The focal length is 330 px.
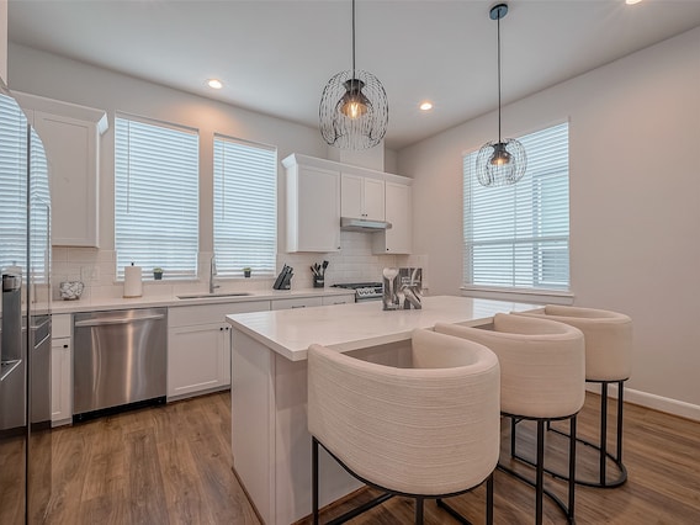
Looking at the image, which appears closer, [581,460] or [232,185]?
[581,460]

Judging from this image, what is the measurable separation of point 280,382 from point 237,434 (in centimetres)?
70

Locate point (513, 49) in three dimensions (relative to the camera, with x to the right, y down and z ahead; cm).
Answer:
(140, -183, 282)

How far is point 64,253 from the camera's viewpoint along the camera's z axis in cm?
283

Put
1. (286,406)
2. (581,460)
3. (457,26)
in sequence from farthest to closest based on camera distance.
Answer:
(457,26), (581,460), (286,406)

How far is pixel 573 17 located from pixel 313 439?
332 cm

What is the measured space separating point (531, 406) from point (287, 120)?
3.98 m

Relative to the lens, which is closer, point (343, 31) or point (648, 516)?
point (648, 516)

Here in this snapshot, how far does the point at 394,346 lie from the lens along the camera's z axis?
1795 millimetres

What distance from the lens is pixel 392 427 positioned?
3.02 ft

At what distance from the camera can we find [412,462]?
2.98 ft

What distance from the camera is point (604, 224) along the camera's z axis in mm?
3045

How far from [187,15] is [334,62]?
121cm

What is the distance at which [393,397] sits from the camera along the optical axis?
911 mm

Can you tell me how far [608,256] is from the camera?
3.03 meters

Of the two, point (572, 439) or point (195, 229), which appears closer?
point (572, 439)

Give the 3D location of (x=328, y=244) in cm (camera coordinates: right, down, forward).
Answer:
(-27, -22, 413)

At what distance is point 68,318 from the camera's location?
2376 millimetres

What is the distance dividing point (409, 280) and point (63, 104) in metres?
3.03

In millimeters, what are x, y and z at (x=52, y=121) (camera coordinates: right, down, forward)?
(-2352, -1113, 2558)

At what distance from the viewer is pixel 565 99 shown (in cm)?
333

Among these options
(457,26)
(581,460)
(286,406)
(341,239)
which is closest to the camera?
(286,406)

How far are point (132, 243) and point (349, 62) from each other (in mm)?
2712
